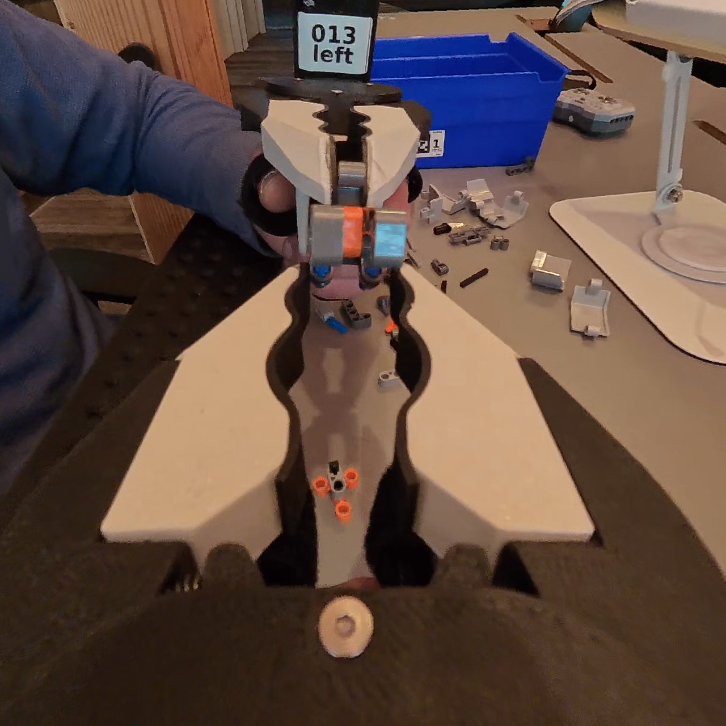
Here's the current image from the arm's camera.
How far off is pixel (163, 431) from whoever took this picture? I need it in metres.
0.078m.
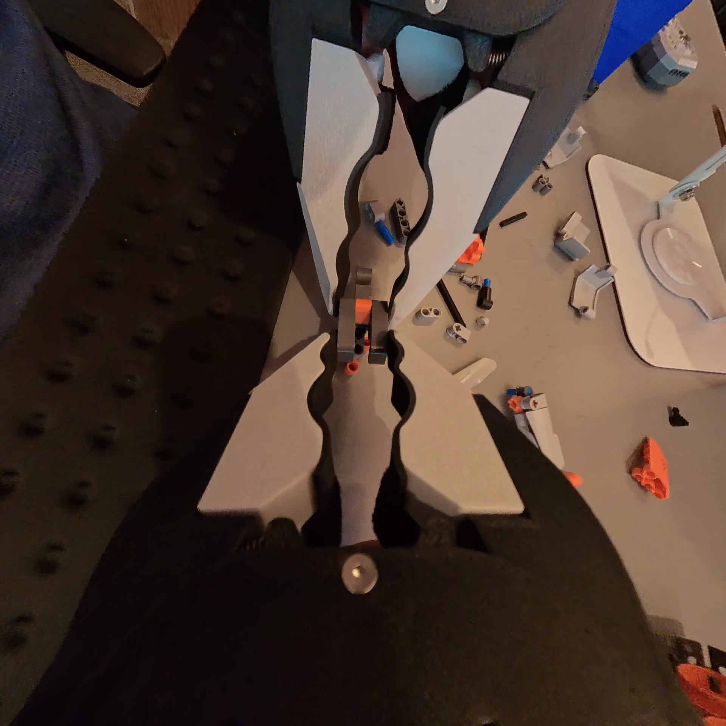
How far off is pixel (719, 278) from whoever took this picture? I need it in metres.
0.322m.
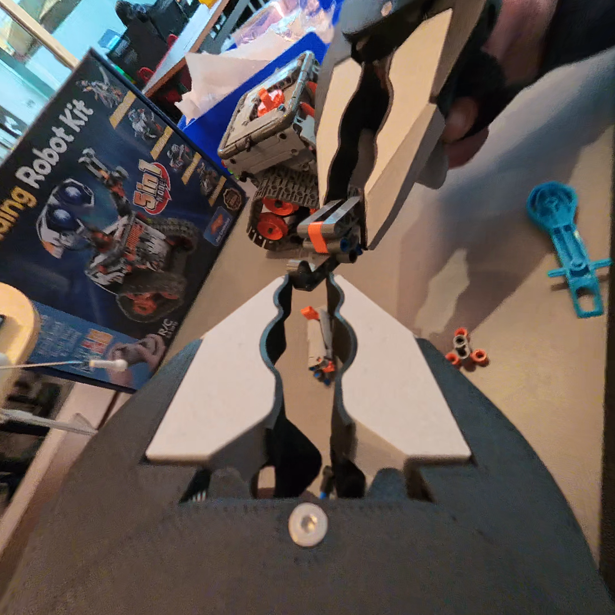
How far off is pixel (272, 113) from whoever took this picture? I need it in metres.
0.261m.
